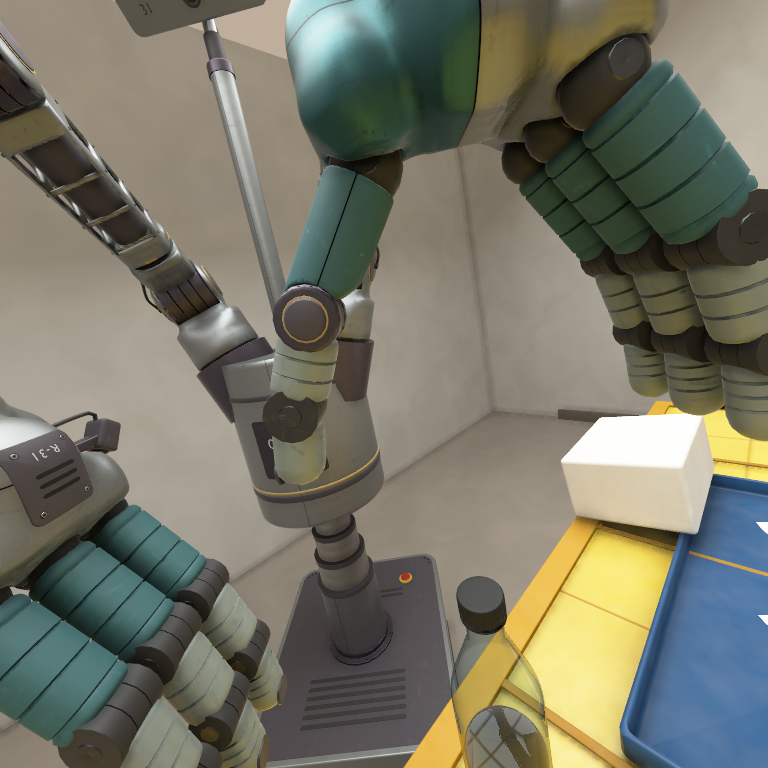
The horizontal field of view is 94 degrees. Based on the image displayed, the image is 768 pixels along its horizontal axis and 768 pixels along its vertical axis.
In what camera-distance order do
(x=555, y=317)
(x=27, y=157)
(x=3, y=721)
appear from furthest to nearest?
(x=555, y=317) > (x=3, y=721) > (x=27, y=157)

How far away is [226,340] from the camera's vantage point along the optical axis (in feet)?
2.672

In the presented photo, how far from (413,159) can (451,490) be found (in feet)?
8.124

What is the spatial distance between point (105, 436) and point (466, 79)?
335 millimetres

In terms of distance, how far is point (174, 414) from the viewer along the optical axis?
1.684m

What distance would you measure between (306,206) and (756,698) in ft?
7.884

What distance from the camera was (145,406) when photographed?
5.264 ft

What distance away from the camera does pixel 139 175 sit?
1566mm

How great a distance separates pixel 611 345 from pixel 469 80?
3.082m

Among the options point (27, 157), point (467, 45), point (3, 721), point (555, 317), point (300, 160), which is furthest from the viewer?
point (555, 317)

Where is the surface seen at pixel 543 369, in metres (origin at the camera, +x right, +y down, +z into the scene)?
(1.406, -0.128, 3.123)

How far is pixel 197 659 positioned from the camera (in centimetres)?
19.8

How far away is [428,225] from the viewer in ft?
9.424

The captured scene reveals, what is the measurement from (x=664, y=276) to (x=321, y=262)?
17.3cm

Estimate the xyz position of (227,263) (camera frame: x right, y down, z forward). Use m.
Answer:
(-0.808, -0.622, 1.827)

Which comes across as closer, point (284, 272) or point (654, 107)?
point (654, 107)

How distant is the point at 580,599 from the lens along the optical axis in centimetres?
56.9

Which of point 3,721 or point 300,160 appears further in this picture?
point 300,160

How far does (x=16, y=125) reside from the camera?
46.0cm

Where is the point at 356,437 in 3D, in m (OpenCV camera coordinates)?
(-0.067, 0.130, 0.858)

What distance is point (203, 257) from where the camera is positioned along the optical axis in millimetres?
1750

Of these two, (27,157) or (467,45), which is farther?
(27,157)

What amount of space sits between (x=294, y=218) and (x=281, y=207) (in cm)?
9.0
